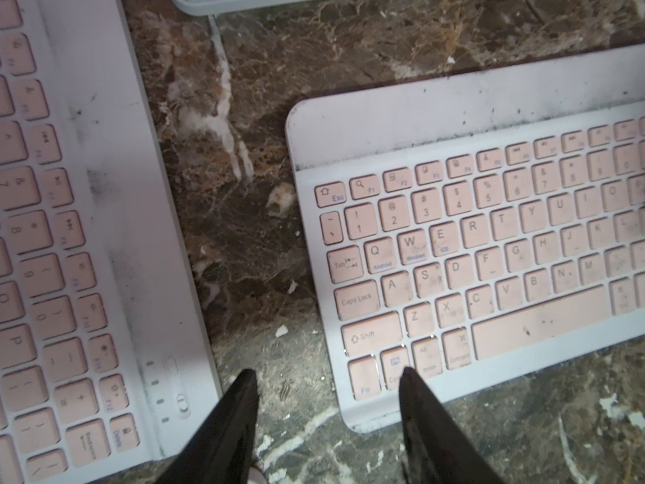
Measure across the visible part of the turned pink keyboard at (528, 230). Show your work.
Actual size ≈ 10.2 cm
Opposite edges: (510, 144), (552, 337)
Apparent size = √((552 − 510)² + (337 − 144)²) = 198 px
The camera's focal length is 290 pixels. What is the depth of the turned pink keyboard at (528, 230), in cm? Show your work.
Distance from the camera = focal length × actual size ÷ apparent size = 290 × 10.2 ÷ 198 = 14.9 cm
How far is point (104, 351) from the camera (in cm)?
12.2
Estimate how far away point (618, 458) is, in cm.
16.9
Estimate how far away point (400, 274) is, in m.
0.14
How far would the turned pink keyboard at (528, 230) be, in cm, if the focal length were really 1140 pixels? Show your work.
Distance from the camera = focal length × actual size ÷ apparent size = 1140 × 10.2 ÷ 198 = 58.7 cm
